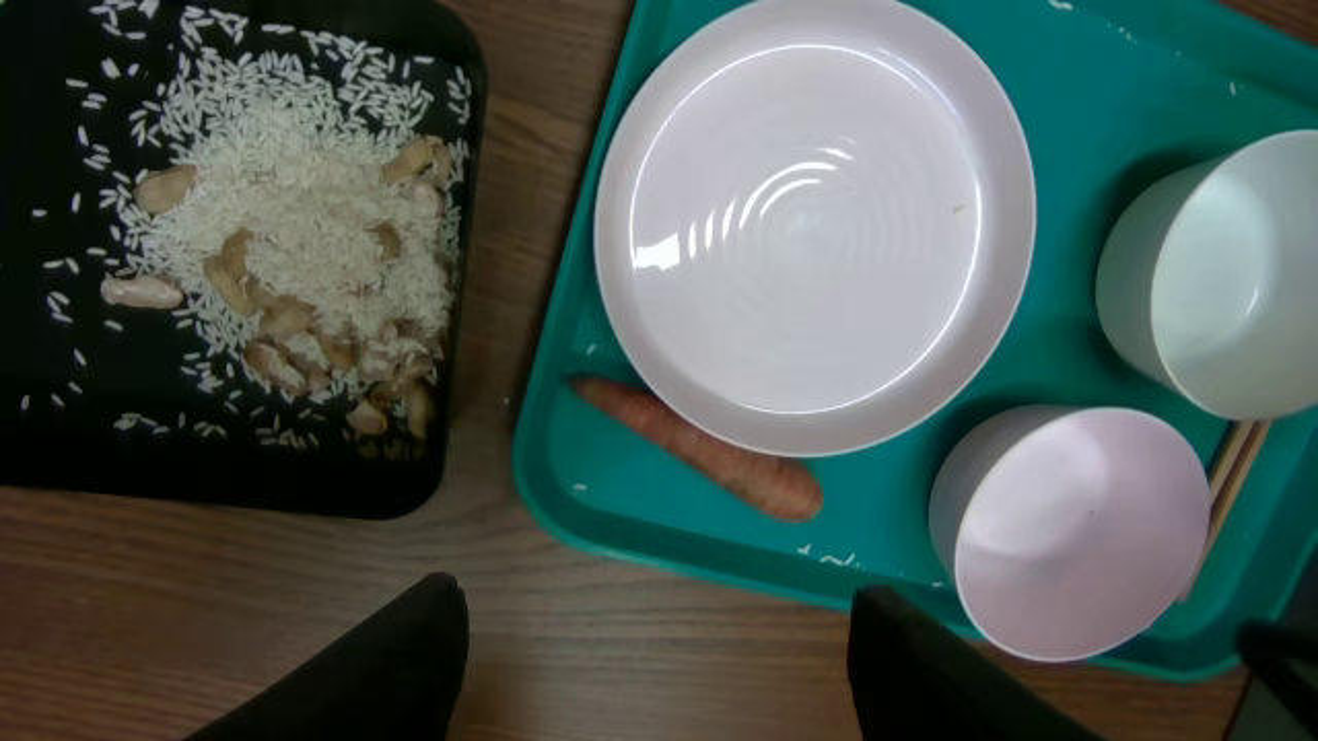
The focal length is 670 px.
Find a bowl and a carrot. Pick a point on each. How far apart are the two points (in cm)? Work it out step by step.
Bowl: pixel (1073, 503), depth ≈ 33.2 cm
Carrot: pixel (771, 482), depth ≈ 28.9 cm
Gap in the image plane ≈ 16.0 cm
Depth gap = 33.2 - 28.9 = 4.3 cm
Straight-line distance = √(gap in the image plane² + depth gap²) = √(16.0² + 4.3²) = 16.6 cm
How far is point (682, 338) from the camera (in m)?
0.29
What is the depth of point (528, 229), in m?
0.28
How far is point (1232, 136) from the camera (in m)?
0.31
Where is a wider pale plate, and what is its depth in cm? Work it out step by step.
Position in the image: (816, 202)
Opposite edges: (596, 228), (1032, 228)
Apparent size = 1032 - 596 = 436 px
True size ≈ 18.7 cm
Distance from the camera = focal length × true size / apparent size = 670 × 18.7 / 436 = 28.7 cm
